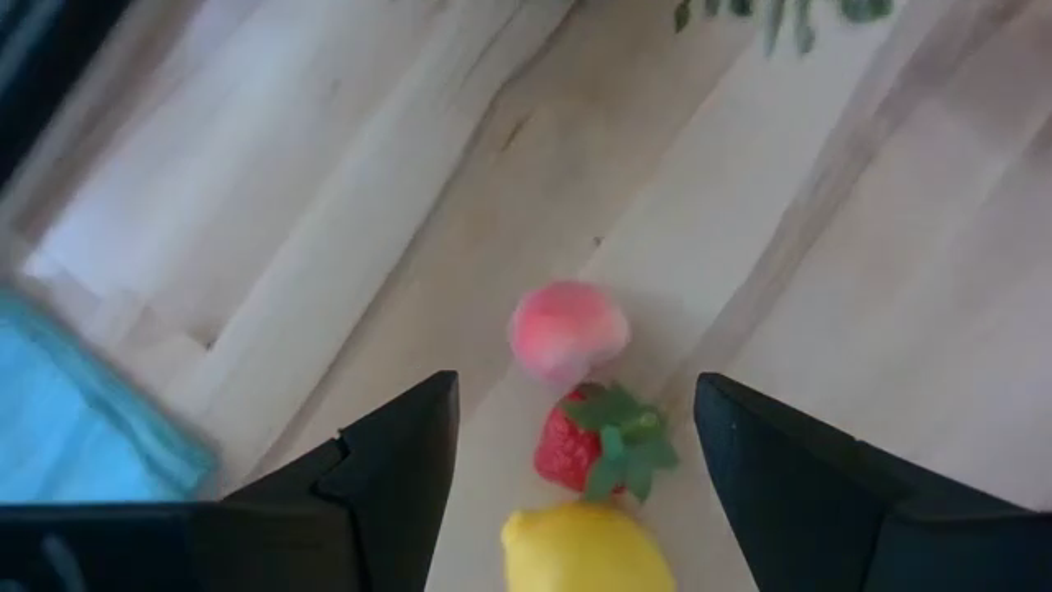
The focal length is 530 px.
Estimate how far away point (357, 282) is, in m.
0.181
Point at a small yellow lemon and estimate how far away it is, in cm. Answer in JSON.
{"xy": [584, 550], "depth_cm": 14.6}
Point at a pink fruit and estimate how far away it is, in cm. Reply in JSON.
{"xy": [567, 326], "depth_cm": 15.3}
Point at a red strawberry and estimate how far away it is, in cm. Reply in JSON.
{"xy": [602, 444], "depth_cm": 14.8}
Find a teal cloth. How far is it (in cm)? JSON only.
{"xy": [84, 436], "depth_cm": 18.4}
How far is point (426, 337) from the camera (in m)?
0.178
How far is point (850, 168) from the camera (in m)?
0.170
